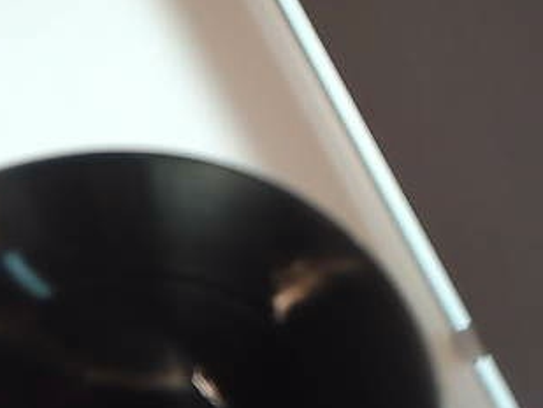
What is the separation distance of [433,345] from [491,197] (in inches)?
4.29

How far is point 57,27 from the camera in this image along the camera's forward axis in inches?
16.16

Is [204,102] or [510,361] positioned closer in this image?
[204,102]

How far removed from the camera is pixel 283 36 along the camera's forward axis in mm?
542

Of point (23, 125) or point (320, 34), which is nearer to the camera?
point (23, 125)

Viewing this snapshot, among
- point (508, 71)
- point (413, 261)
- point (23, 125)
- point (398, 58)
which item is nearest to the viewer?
point (23, 125)

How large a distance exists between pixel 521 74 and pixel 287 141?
0.474 feet

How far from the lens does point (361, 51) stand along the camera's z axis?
0.511m

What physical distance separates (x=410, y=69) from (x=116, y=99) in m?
0.185

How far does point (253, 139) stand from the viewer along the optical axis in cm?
48.4

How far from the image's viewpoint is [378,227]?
0.539m

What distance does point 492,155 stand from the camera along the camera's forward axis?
18.89 inches

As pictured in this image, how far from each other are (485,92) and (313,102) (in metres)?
0.119

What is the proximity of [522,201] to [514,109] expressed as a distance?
0.056 metres

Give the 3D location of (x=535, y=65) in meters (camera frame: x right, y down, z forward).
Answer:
(0.146, -0.077, 0.446)

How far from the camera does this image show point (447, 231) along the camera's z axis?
519 millimetres

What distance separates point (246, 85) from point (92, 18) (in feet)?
0.364

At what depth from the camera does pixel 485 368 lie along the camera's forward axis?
1.839 ft

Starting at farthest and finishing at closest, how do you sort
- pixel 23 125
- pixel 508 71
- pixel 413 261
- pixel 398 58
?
pixel 413 261, pixel 398 58, pixel 508 71, pixel 23 125

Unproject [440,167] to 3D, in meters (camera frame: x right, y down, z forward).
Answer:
(0.106, -0.023, 0.505)

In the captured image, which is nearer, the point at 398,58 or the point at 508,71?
the point at 508,71

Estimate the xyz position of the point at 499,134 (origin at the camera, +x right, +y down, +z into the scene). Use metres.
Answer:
(0.134, -0.041, 0.473)

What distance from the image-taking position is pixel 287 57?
53.6 centimetres
